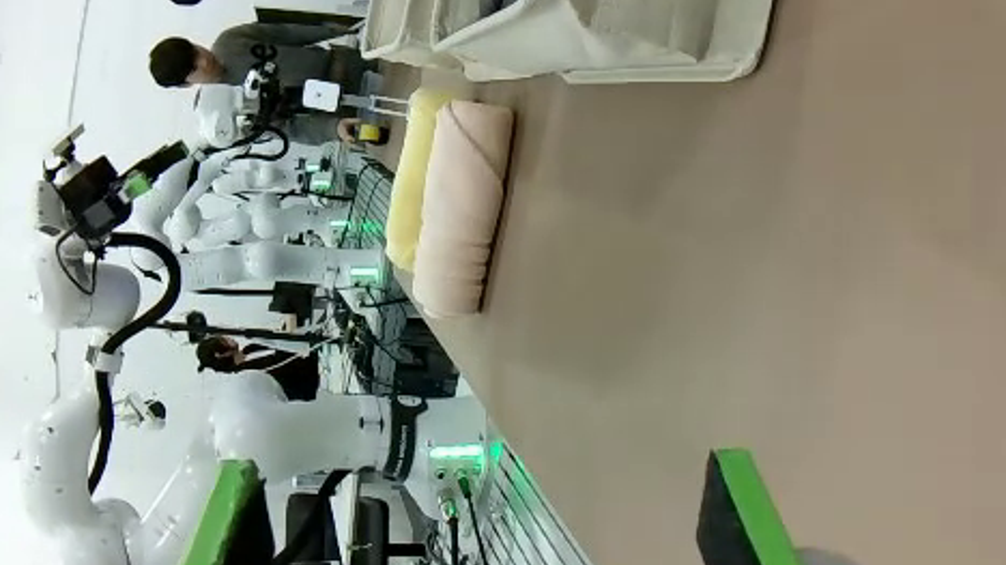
* **the pale pink towel longest dimension:** 21.1 cm
* **required jaw opening for the pale pink towel:** 7.1 cm
* **estimated depth of the pale pink towel:** 73.3 cm
